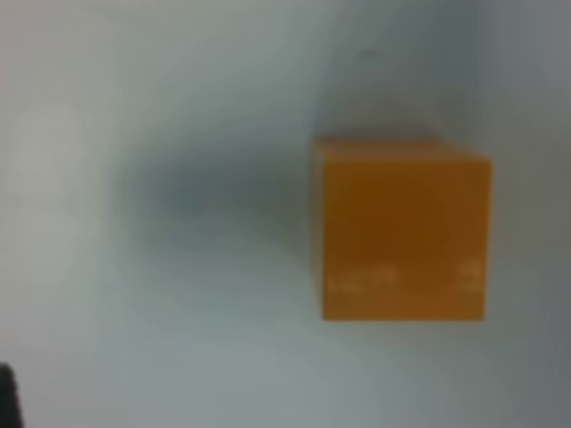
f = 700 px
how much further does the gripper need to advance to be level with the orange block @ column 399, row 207 52 mm
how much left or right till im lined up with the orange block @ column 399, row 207 right: 25 mm
